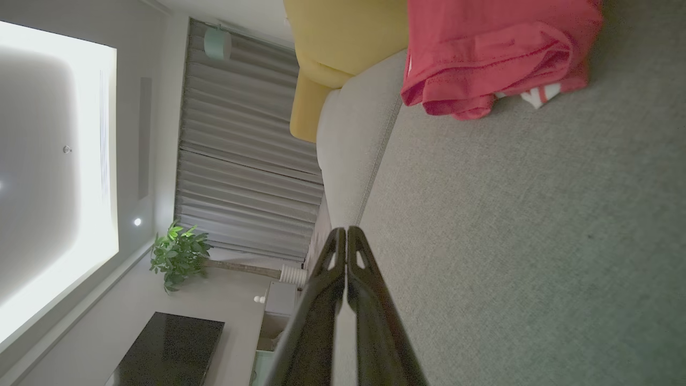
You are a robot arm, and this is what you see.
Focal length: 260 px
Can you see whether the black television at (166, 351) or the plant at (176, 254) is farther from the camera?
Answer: plant
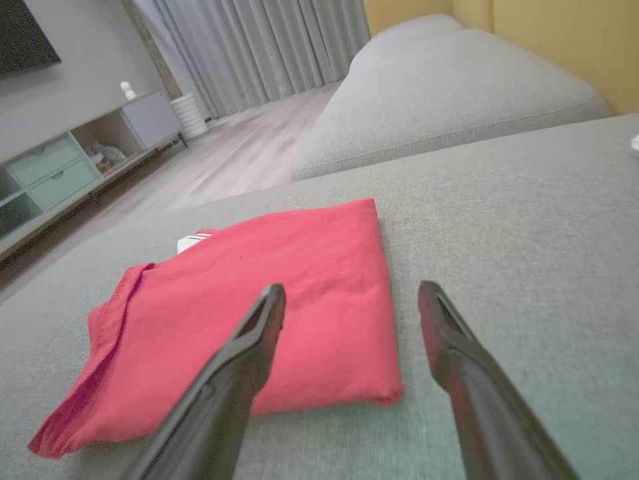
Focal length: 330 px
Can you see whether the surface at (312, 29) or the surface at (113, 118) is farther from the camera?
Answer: surface at (312, 29)
